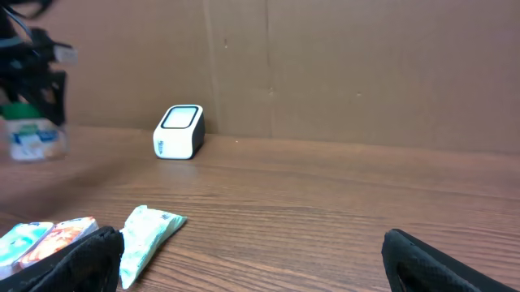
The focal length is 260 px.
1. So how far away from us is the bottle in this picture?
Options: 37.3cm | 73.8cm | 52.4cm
37.3cm
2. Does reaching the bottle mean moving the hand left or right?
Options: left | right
left
